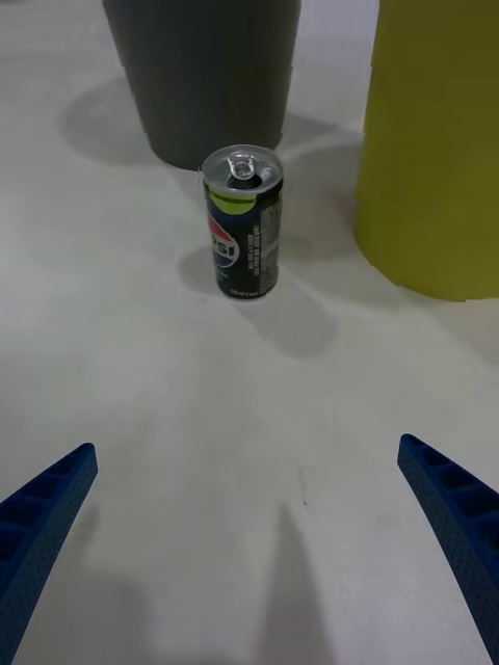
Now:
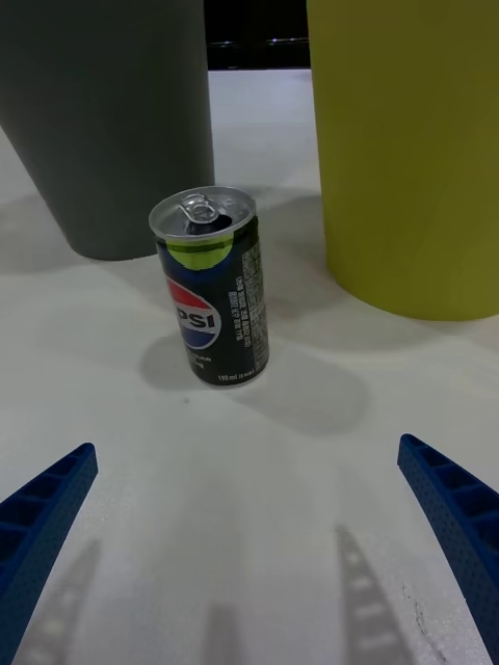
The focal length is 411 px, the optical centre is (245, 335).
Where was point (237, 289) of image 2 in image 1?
[254, 233]
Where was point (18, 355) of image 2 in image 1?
[93, 233]
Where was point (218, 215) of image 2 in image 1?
[253, 175]
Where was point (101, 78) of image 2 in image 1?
[199, 12]
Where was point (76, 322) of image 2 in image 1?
[140, 217]
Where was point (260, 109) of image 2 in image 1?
[366, 24]
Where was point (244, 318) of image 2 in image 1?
[256, 254]
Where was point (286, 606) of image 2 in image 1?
[225, 442]
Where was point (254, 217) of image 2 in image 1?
[279, 182]
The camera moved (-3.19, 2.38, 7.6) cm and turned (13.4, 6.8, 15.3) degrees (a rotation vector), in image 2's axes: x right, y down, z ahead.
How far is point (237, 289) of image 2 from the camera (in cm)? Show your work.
Match in image 1: (254, 233)
Lens distortion: small
Without the rotation = (254, 233) rotated by (-13.4, -6.8, -15.3) degrees = (192, 337)
Disparity in y = 337 - 289 = 48 px
Pixels from centre = 337 - 335 = 2 px
Depth = (focal length * move down - pixels from centre * move ahead) / disparity = (411 * 2.38 - 2 * 7.6) / 48 = (978.18 - 15.2) / 48 = 962.98 / 48 = 20.1 cm
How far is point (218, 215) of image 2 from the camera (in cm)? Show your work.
Match in image 1: (253, 175)
Lens distortion: small
Without the rotation = (253, 175) rotated by (-13.4, -6.8, -15.3) degrees = (177, 286)
Disparity in y = 286 - 215 = 71 px
Pixels from centre = 286 - 335 = -49 px
Depth = (focal length * move down - pixels from centre * move ahead) / disparity = (411 * 2.38 - (-49) * 7.6) / 71 = (978.18 - (-372.4)) / 71 = 1350.58 / 71 = 19.0 cm
